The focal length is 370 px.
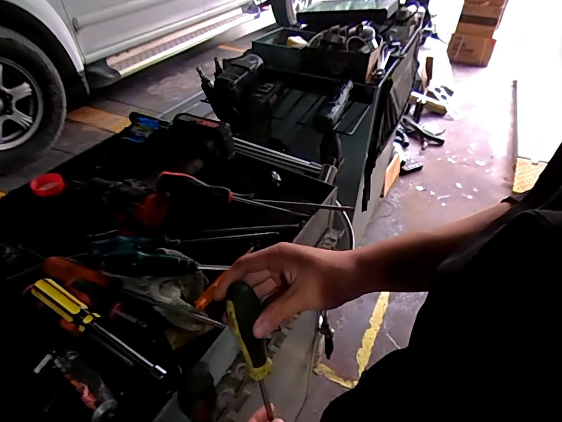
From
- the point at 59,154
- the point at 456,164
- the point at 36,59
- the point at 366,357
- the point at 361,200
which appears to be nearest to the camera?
the point at 361,200

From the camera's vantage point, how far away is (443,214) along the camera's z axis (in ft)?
7.05

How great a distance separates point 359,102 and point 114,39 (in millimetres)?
2104

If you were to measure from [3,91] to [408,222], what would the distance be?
2.23m

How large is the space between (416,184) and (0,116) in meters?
2.36

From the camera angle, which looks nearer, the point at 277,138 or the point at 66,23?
the point at 277,138

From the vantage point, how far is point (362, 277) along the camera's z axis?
0.37m

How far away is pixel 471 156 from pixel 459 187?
38.0 cm

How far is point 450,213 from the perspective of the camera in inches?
84.93

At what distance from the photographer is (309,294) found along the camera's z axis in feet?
1.16

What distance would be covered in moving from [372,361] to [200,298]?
4.066 ft

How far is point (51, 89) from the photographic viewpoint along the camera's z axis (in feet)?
6.66

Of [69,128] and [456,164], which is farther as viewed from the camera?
[456,164]

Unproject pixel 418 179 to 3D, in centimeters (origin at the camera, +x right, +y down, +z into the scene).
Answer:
(90.2, -20.6, 236.9)

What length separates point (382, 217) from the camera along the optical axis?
2.06 m

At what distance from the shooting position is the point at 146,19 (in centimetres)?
251.1

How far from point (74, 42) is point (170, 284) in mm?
2276

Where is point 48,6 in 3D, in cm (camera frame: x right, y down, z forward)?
(-121.7, -107.2, 191.1)

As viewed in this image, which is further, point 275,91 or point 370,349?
point 370,349

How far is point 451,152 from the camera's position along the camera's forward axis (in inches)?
104.30

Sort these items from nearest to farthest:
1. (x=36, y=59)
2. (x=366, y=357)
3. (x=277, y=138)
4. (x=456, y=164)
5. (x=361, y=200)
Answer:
(x=277, y=138), (x=361, y=200), (x=366, y=357), (x=36, y=59), (x=456, y=164)

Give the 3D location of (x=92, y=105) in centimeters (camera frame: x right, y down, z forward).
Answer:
(-129.5, -72.2, 251.5)

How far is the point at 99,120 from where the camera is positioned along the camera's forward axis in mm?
2512
